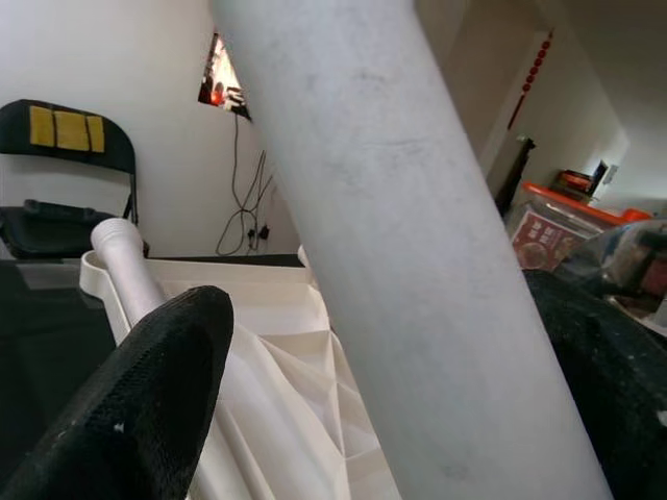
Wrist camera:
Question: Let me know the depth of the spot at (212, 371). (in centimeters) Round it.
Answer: 8

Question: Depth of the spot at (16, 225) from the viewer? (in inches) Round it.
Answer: 34

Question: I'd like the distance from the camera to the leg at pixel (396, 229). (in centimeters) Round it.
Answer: 6

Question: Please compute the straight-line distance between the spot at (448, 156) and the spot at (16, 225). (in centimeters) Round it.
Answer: 105

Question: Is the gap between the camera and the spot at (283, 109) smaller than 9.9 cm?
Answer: yes

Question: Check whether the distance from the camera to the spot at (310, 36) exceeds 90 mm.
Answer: no

